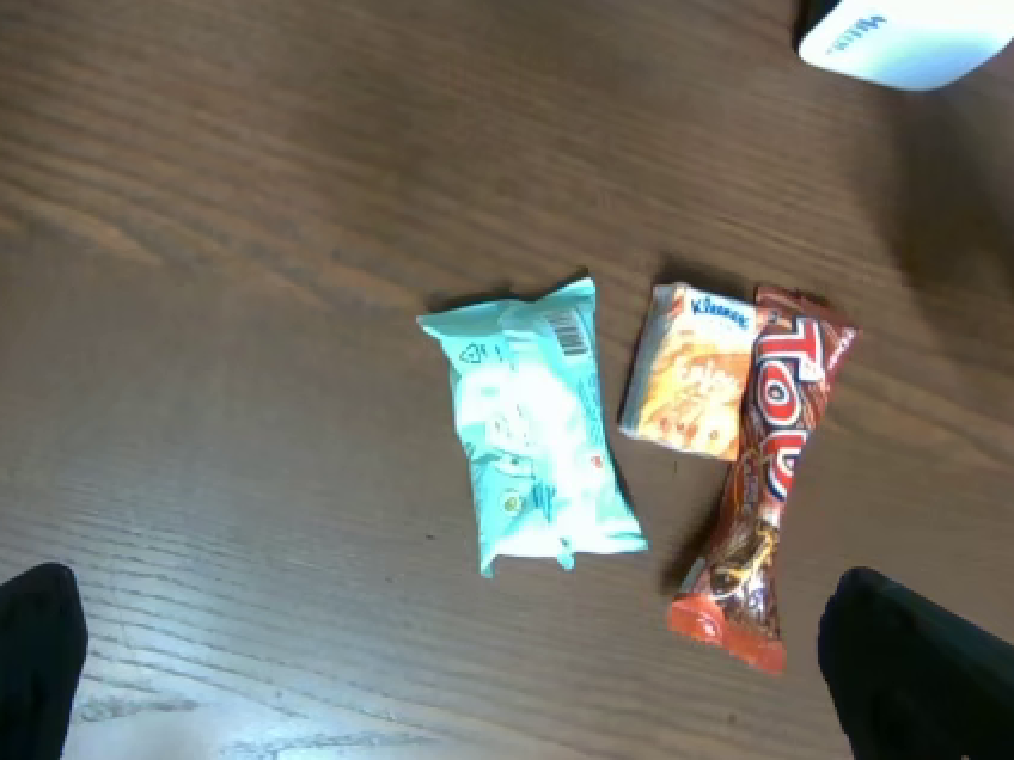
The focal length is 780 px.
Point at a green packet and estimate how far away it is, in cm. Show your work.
Location: (520, 345)
Edges: (464, 449), (601, 417)
Size in pixels = √((601 - 464)² + (449 - 417)²) = 141 px
Physical size ≈ 6.3 cm
Depth = focal length × physical size / size in pixels = 780 × 6.3 / 141 = 34.9 cm
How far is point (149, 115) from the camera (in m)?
0.347
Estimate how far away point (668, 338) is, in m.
0.353
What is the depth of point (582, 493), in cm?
34.5
